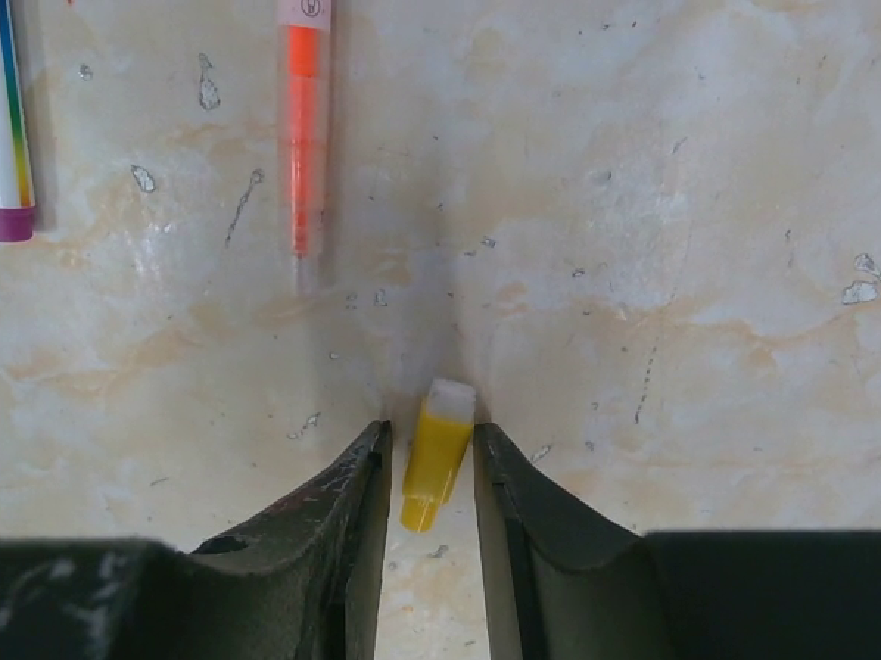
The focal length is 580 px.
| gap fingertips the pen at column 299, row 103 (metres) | 0.08 |
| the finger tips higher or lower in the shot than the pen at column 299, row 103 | lower |
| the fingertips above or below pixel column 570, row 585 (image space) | above |
